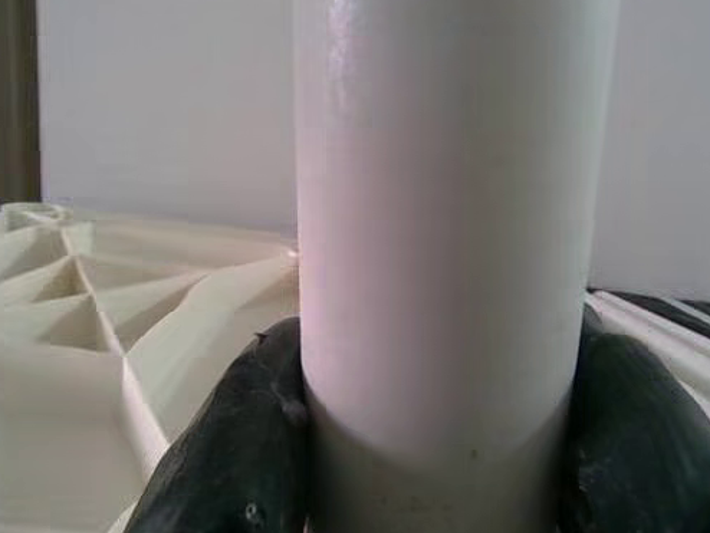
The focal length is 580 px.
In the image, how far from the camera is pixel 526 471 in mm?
66

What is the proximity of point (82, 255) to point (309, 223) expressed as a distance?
43.3 centimetres

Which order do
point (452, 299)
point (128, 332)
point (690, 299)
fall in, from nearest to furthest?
point (452, 299) < point (128, 332) < point (690, 299)

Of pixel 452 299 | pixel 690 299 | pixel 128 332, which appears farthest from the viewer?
pixel 690 299

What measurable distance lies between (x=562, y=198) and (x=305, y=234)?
0.096ft

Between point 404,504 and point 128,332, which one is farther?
point 128,332

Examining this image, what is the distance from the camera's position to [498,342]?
0.061m

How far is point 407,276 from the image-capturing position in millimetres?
61

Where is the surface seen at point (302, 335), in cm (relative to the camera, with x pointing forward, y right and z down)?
(7.4, -0.7, 0.9)

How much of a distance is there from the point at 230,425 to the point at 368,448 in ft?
0.051

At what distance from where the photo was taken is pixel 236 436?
0.206 feet

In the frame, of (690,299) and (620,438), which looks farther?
(690,299)

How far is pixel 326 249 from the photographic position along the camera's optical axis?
6.6 cm

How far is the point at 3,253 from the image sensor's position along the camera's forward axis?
0.432 m

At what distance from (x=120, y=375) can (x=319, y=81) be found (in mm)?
216

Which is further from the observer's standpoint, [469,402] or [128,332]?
[128,332]

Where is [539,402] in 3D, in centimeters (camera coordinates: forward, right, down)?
(6.4, 2.1, 1.5)

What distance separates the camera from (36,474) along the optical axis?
20.3 cm

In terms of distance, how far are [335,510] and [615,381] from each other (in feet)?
0.121

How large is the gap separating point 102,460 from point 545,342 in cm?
19.3

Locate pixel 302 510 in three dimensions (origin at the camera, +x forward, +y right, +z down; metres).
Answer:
(0.069, -0.006, 0.029)

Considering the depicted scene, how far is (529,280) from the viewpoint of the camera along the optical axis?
0.061m

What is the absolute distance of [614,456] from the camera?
60 millimetres
